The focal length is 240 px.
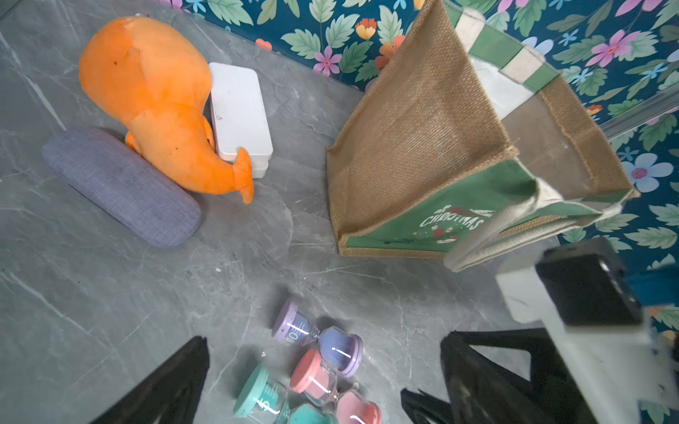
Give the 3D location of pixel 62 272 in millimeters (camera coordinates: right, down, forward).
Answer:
(-255, 53, 226)

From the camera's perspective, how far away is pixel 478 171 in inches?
6.82

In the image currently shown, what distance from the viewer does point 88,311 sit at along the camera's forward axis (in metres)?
0.22

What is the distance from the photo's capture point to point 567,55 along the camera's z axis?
1.604 feet

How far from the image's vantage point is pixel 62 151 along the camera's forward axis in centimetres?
23.2

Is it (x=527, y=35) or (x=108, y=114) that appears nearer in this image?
(x=108, y=114)

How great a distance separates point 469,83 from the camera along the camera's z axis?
0.18m

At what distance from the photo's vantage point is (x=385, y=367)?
317 mm

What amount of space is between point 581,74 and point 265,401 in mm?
821

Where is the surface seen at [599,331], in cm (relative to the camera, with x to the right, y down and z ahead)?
(11.9, 4.8, 10.3)

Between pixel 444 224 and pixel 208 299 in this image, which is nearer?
pixel 208 299

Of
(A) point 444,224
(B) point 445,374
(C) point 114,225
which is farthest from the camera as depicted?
(A) point 444,224

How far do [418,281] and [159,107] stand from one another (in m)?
0.41

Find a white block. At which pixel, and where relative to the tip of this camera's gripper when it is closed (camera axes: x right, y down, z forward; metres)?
[241,110], offset (-0.114, -0.177, 0.215)

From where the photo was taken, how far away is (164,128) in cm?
25.3

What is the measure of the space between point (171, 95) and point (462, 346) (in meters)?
0.32

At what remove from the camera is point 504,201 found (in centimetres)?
21.5

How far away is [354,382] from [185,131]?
1.120 ft

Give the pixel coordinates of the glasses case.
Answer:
[117, 183]
